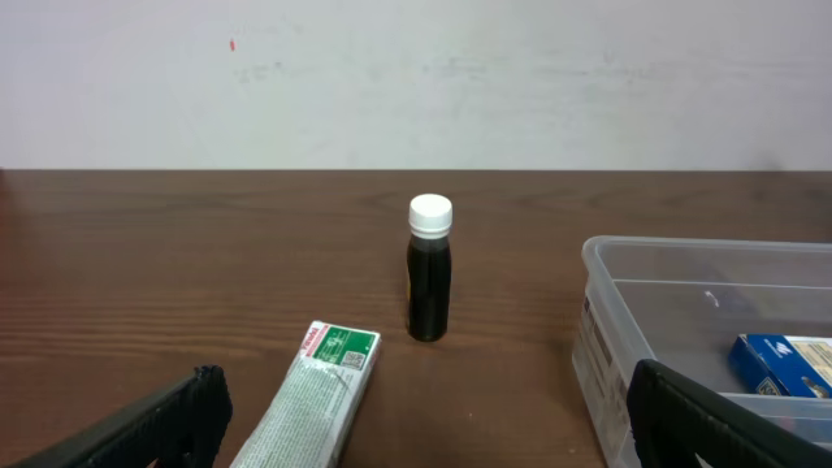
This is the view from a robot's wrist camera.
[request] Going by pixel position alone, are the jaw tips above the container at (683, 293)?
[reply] No.
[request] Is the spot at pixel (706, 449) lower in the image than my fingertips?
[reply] Yes.
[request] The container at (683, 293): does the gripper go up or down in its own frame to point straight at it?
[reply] You'd move down.
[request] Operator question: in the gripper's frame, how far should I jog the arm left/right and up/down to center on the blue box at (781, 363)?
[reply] It's 23.8 centimetres to the right and 12.3 centimetres down in the gripper's frame.
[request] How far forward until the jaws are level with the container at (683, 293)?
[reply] Around 17.9 centimetres to go.
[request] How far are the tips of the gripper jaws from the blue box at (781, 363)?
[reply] It measures 30.2 centimetres.
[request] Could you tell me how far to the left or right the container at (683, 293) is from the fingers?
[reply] 18.8 centimetres to the right.
